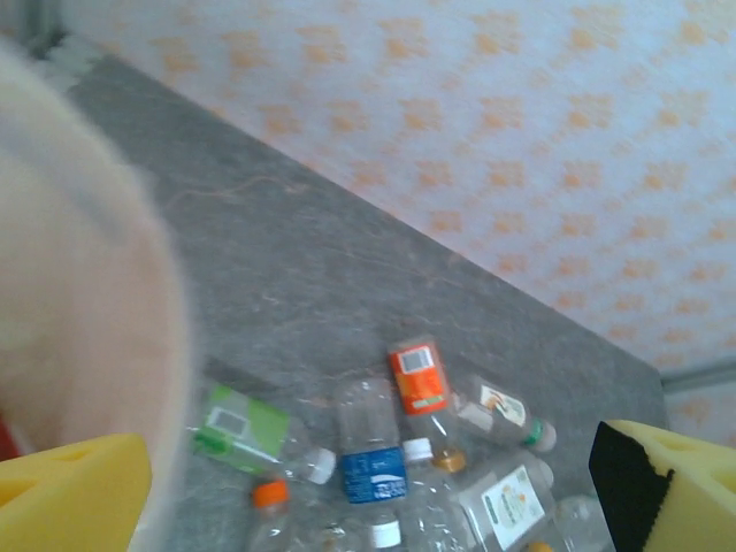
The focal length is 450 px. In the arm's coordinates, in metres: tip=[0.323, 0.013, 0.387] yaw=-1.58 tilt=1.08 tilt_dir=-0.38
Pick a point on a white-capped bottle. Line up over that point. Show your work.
White-capped bottle: pixel (244, 431)
Going straight down, the gripper lands at: (116, 505)
Error right in the image: about 0.079 m
Error up in the image: about 0.058 m
Image right, in the arm's axes = (cos(yaw), sin(yaw)) = (cos(-1.58), sin(-1.58)) = (-0.009, -1.000)
Image up, in the arm's axes = (-sin(yaw), cos(yaw)) = (1.000, -0.009)
Move = error right * image right + error up * image up = 0.079 * (-0.009, -1.000) + 0.058 * (1.000, -0.009) = (0.057, -0.080) m
New position = tip + move = (0.323, 0.013) + (0.057, -0.080) = (0.380, -0.067) m
Length of the move = sqrt(0.057^2 + (-0.080)^2) = 0.098 m
Lined up to begin with (within 0.02 m)? 0.098 >= 0.02, so no
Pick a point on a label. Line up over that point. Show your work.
Label: pixel (374, 476)
Going straight down, the gripper lands at: (116, 505)
Error right in the image: about 0.214 m
Error up in the image: about 0.029 m
Image right, in the arm's axes = (cos(yaw), sin(yaw)) = (cos(-1.58), sin(-1.58)) = (-0.009, -1.000)
Image up, in the arm's axes = (-sin(yaw), cos(yaw)) = (1.000, -0.009)
Move = error right * image right + error up * image up = 0.214 * (-0.009, -1.000) + 0.029 * (1.000, -0.009) = (0.027, -0.214) m
New position = tip + move = (0.323, 0.013) + (0.027, -0.214) = (0.350, -0.201) m
Length of the move = sqrt(0.027^2 + (-0.214)^2) = 0.216 m
Lined up to begin with (within 0.02 m)? 0.216 >= 0.02, so no
